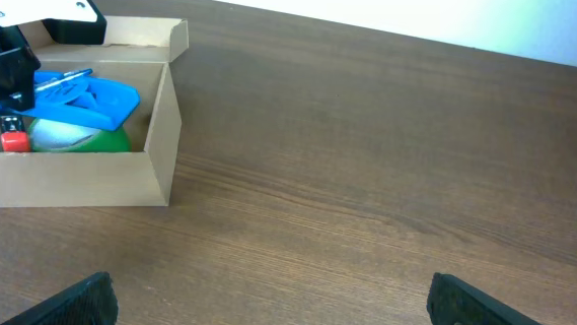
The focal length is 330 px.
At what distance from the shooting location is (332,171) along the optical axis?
1.412ft

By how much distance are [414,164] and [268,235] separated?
0.736 feet

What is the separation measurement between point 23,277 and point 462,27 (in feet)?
2.481

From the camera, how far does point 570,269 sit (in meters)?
0.382

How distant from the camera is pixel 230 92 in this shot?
1.639 feet

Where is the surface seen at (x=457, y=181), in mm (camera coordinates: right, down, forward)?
(223, 25, 441)

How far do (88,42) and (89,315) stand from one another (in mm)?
285

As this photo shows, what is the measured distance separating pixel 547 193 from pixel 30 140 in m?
0.619

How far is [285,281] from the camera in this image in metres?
0.339

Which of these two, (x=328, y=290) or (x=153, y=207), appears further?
(x=153, y=207)

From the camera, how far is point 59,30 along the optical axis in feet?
0.873

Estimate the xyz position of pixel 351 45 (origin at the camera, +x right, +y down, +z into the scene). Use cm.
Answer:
(11.3, -21.3, 60.6)

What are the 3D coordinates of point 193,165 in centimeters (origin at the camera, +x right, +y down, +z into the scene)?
(-12.1, 0.3, 41.4)

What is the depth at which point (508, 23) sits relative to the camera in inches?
23.80

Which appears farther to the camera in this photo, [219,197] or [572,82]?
[572,82]

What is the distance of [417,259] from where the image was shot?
369mm

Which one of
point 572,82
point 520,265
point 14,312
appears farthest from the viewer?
point 572,82

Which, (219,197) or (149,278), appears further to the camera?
(219,197)

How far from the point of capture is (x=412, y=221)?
1.304ft

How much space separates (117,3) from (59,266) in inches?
20.37

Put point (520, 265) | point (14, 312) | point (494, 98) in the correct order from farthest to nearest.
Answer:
point (494, 98)
point (520, 265)
point (14, 312)

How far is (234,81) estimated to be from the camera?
516 mm

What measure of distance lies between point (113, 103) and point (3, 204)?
0.174 meters
